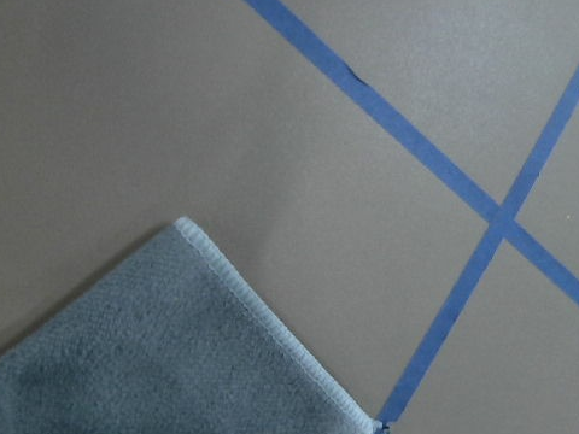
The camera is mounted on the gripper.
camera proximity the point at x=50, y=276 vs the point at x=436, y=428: the point at x=50, y=276
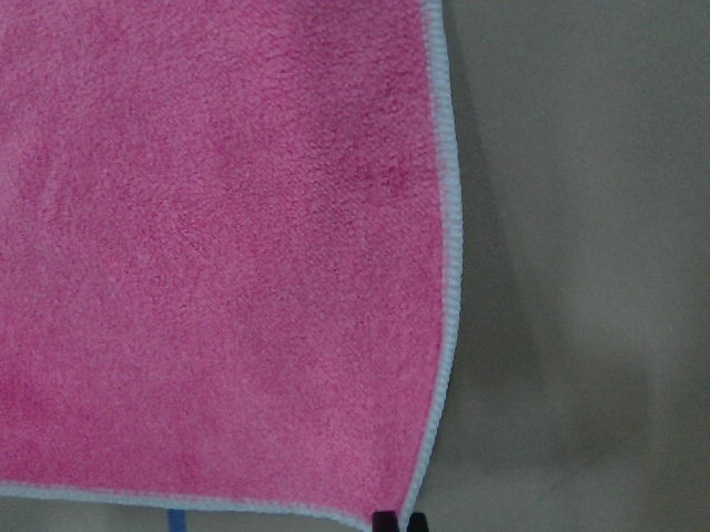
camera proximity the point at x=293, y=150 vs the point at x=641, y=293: the point at x=641, y=293
